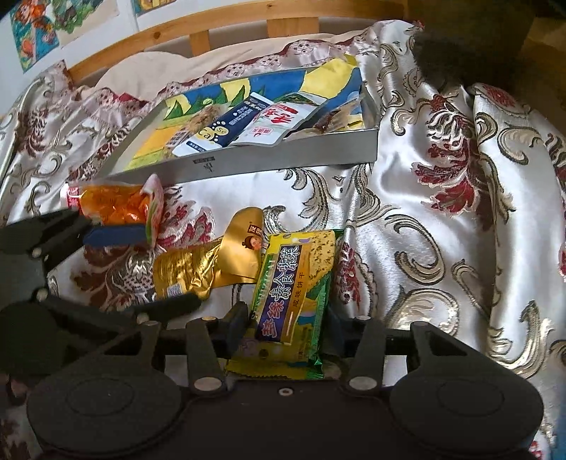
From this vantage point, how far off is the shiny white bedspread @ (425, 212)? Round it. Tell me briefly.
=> About 0.20 m from the camera.
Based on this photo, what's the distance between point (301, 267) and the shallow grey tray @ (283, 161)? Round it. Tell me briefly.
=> Best guess: 0.12 m.
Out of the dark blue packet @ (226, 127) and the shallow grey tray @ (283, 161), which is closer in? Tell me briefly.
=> The shallow grey tray is nearer.
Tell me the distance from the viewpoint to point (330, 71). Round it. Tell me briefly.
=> About 0.35 m from the camera.
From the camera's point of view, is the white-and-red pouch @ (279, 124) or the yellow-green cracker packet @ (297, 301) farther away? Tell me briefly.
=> Looks like the white-and-red pouch.
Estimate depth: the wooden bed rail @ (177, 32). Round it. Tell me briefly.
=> Depth: 0.44 m.
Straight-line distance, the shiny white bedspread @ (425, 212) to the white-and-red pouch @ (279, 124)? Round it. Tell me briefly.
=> That's roughly 0.16 m.
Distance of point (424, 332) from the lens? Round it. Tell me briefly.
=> About 0.08 m.
